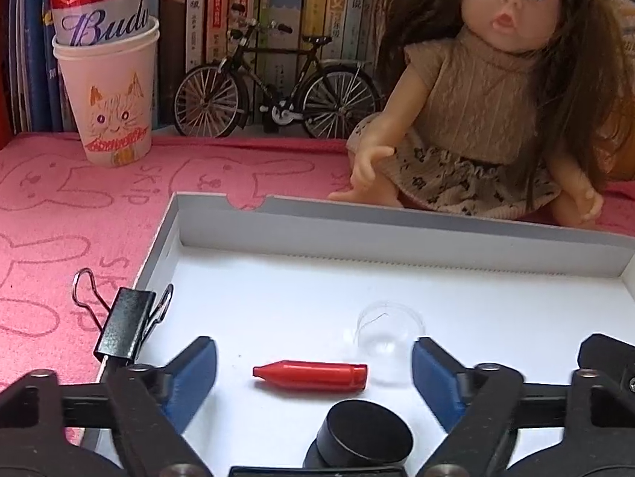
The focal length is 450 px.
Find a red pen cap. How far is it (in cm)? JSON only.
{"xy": [310, 375], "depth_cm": 17.3}
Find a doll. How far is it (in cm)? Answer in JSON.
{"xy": [489, 98], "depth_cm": 28.0}
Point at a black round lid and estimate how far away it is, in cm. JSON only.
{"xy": [368, 439], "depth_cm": 14.7}
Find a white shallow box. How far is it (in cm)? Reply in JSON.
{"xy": [223, 211], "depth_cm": 23.3}
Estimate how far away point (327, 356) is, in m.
0.195
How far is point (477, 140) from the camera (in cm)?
29.6
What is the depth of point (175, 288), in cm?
21.3
